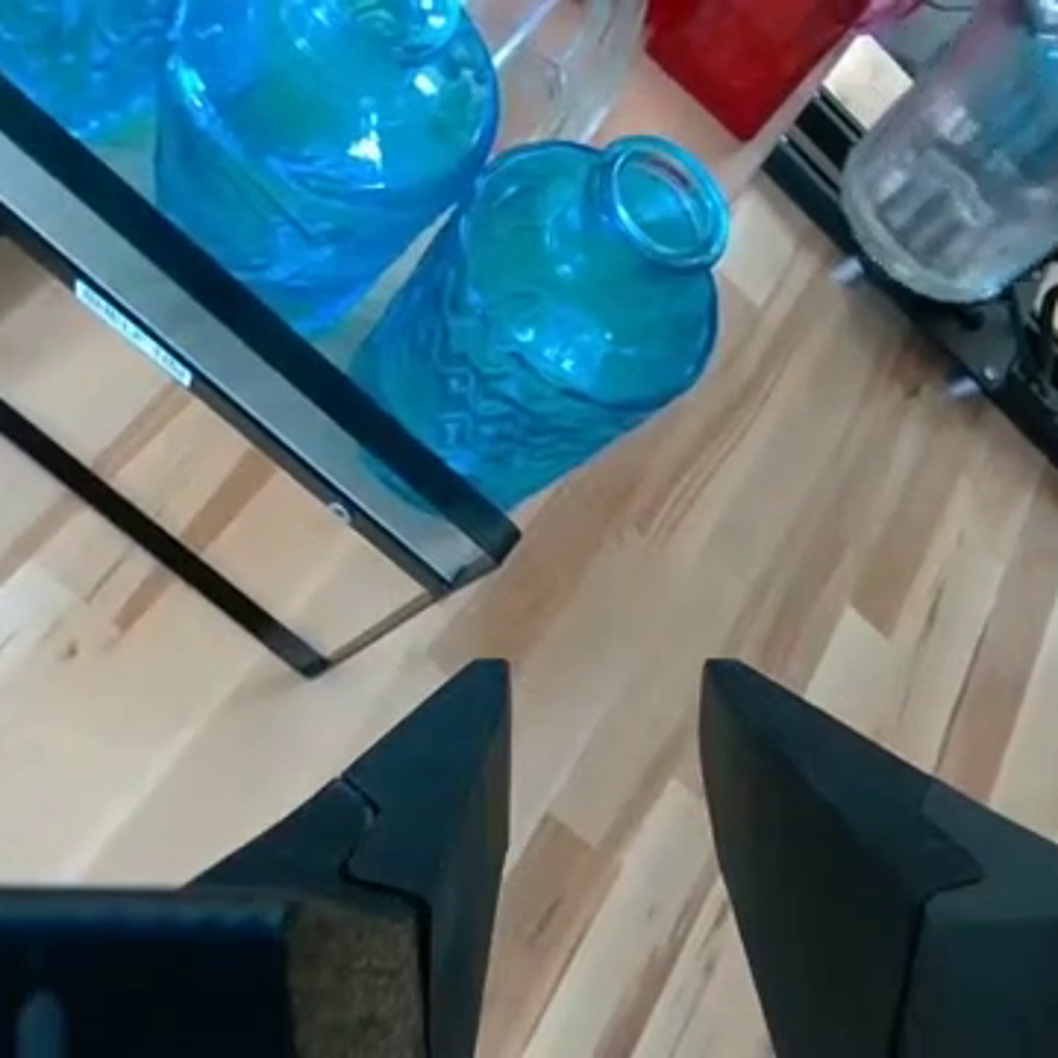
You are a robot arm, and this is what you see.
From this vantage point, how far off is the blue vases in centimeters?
18.5 cm.
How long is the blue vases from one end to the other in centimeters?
8.5 cm.
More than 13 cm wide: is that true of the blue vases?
No.
